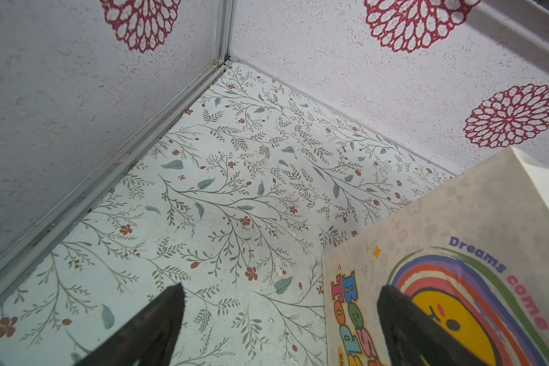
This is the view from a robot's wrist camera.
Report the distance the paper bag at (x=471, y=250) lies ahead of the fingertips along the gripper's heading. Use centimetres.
Estimated 4.1 cm.
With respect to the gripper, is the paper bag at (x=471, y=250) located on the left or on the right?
Right, as far as I can tell.
